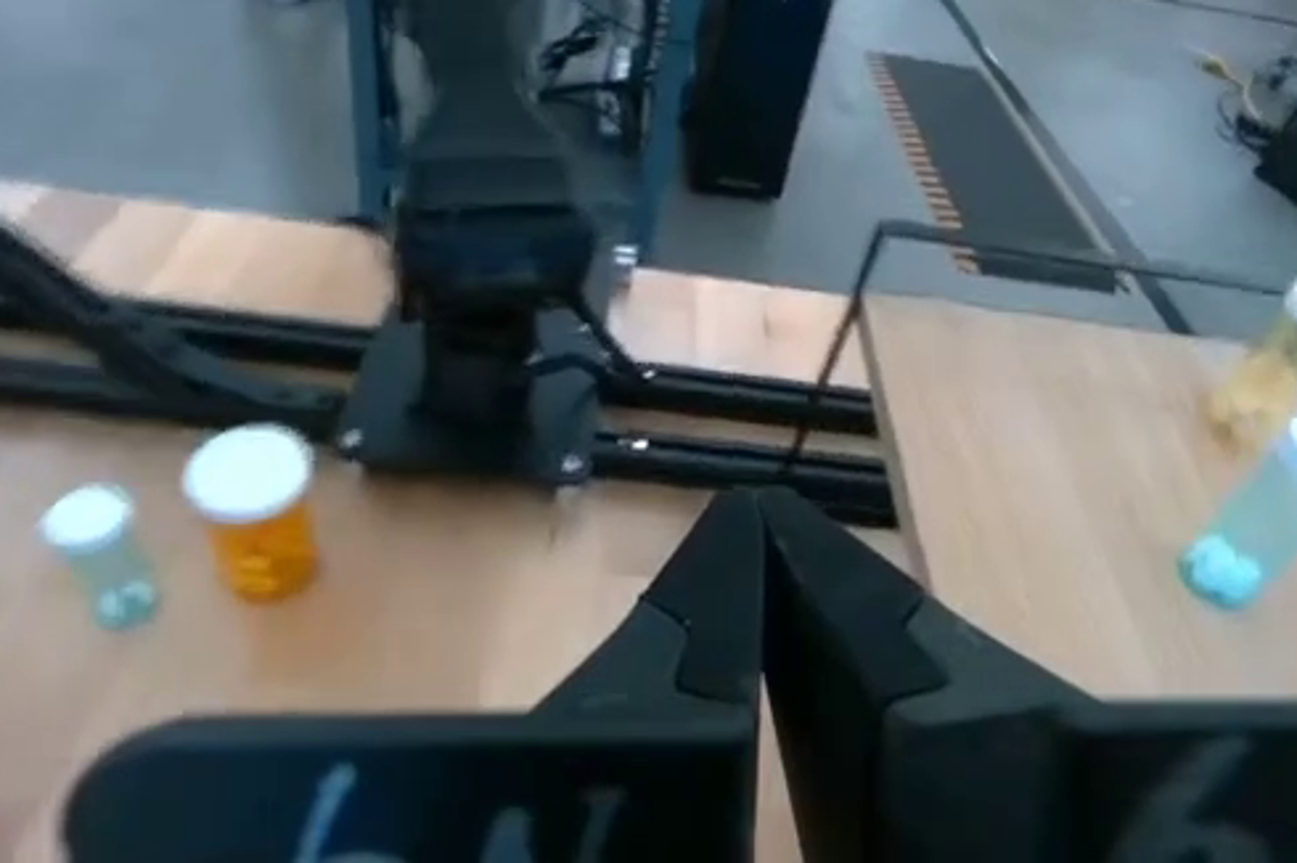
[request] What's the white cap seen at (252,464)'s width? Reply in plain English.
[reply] The white cap seen at (252,464): about 4.8 centimeters.
